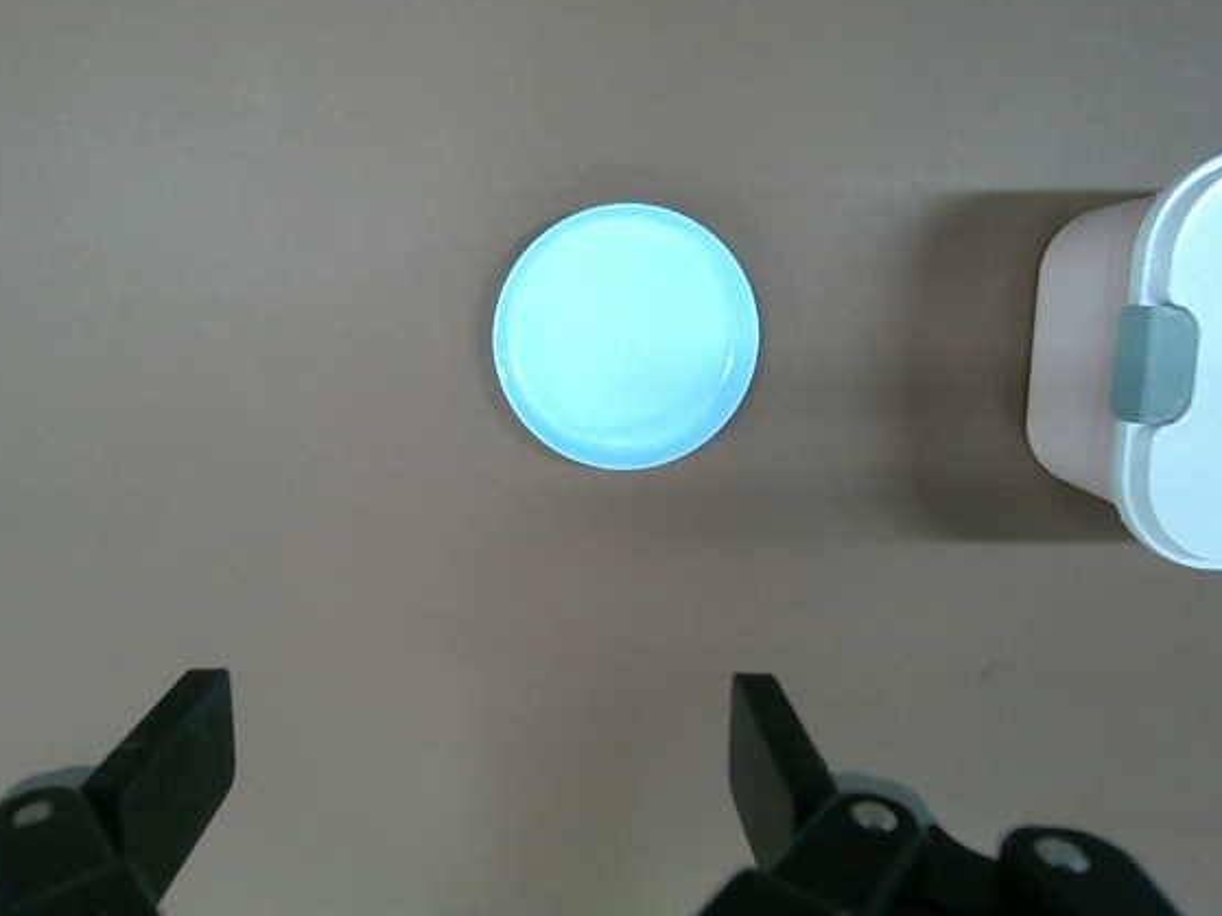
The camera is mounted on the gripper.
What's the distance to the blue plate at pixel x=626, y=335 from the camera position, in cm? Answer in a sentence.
Along the camera's viewing axis, the blue plate at pixel x=626, y=335 is 60.6 centimetres out.
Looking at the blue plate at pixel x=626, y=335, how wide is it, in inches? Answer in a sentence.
Edge to edge, the blue plate at pixel x=626, y=335 spans 7.4 inches.
